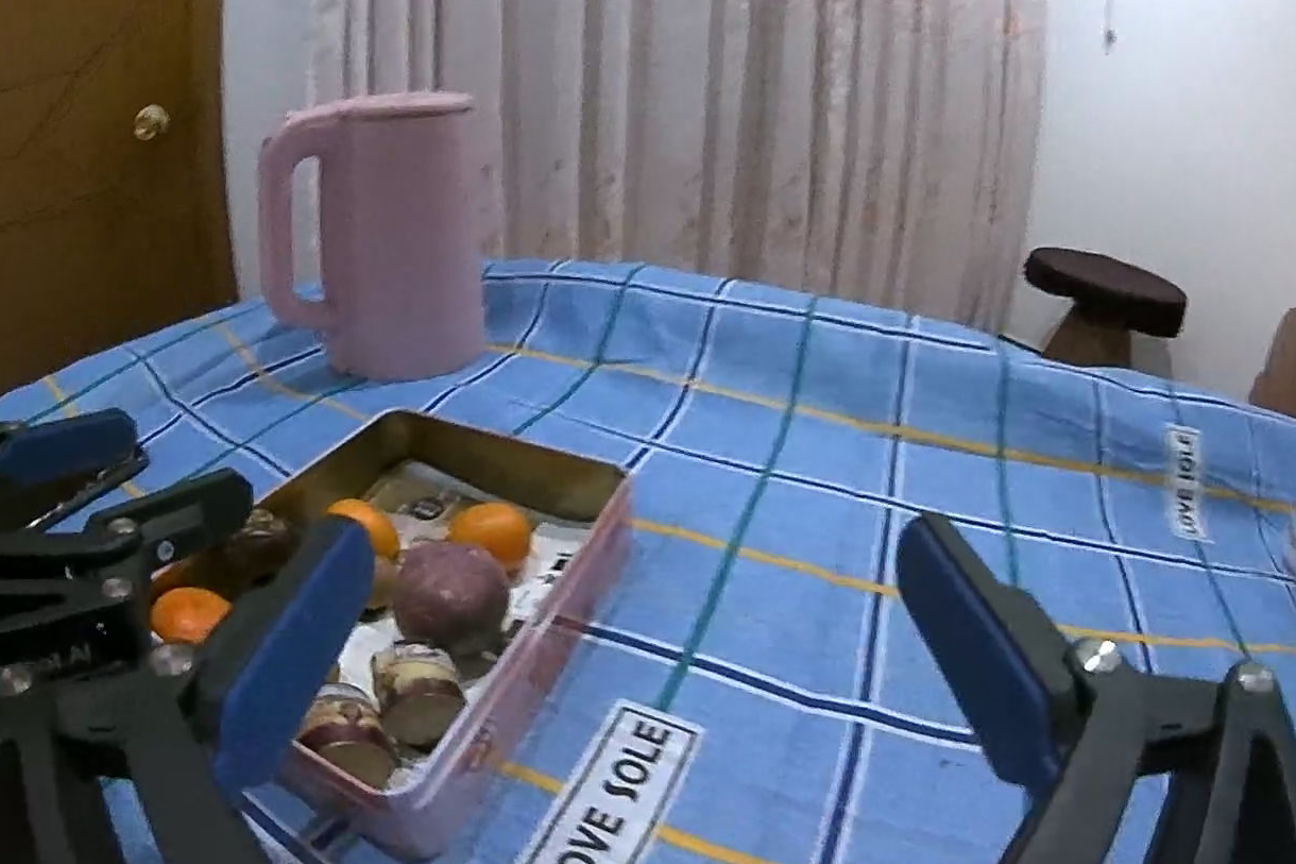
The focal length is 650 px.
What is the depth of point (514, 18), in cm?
107.5
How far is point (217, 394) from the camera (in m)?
0.428
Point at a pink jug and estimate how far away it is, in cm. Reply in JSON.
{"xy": [398, 312], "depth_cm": 47.8}
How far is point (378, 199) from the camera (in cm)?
44.6
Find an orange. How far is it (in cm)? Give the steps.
Location: (499, 528)
Edge pixels: (461, 512), (529, 548)
Span in the image = √((529 − 461)² + (548 − 512)²) = 77 px
Physical span ≈ 3.6 cm
Depth = focal length × physical span ÷ span in the image = 650 × 3.6 ÷ 77 = 30.4 cm
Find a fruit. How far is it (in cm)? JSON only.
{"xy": [181, 614], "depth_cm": 19.3}
